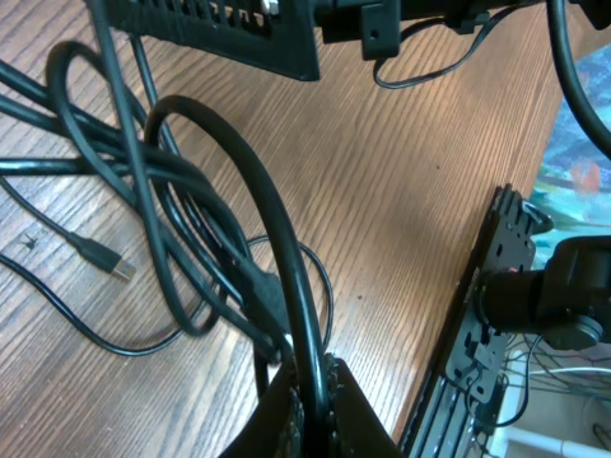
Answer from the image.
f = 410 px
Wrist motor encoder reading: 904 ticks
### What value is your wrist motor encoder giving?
904 ticks.

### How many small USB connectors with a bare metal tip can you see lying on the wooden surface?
One.

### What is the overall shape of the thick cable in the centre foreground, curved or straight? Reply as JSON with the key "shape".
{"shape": "curved"}

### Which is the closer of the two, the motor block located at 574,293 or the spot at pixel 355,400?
The spot at pixel 355,400.

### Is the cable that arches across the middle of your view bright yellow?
No, it's black.

